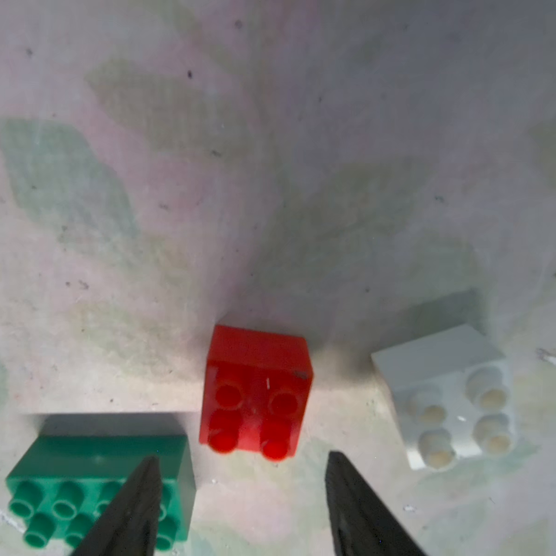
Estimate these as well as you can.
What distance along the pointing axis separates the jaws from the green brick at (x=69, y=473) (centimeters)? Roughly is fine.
1
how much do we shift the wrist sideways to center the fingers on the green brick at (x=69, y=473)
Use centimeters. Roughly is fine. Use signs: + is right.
-6
